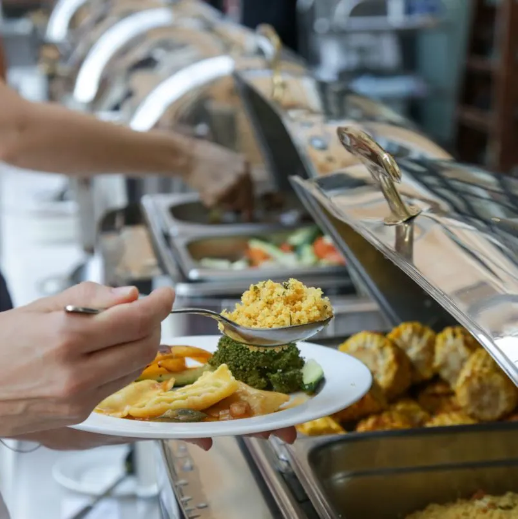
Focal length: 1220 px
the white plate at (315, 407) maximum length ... 9.4 in.
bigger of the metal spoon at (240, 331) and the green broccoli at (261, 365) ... The metal spoon.
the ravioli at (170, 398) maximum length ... 4.6 in.
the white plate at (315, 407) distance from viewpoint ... 38.4 in.
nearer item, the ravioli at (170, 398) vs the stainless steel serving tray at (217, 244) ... The ravioli.
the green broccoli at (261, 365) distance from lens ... 41.3 in.
